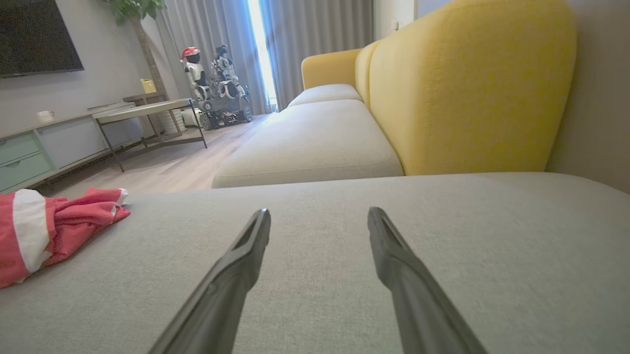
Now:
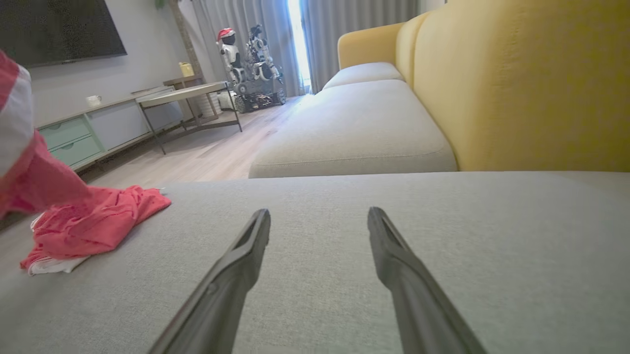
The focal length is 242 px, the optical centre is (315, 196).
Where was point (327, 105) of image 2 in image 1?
[291, 121]
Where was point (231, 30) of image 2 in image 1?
[196, 49]
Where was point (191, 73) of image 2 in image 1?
[153, 89]
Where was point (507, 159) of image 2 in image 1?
[441, 165]
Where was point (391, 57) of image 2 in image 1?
[351, 79]
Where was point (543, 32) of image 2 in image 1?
[460, 59]
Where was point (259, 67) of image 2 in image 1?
[224, 85]
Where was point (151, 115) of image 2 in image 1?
[109, 132]
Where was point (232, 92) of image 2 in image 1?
[197, 109]
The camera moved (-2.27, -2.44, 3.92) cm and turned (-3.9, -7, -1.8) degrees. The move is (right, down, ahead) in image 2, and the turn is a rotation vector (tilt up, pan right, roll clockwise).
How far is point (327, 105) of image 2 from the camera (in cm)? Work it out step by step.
Same point in image 1: (291, 121)
Lens distortion: small
Corrected for the turn = (291, 121) rotated by (3.9, 7, 1.8) degrees = (323, 103)
Shift in x = 323 − 327 = -4 px, too small to triangulate
Estimated depth ≈ 102.5 cm
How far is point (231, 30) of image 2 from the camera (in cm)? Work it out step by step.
Same point in image 1: (196, 49)
Lens distortion: small
Corrected for the turn = (196, 49) rotated by (3.9, 7, 1.8) degrees = (231, 30)
Shift in x = 231 − 231 = 0 px, too small to triangulate
Estimated depth ≈ 332.2 cm
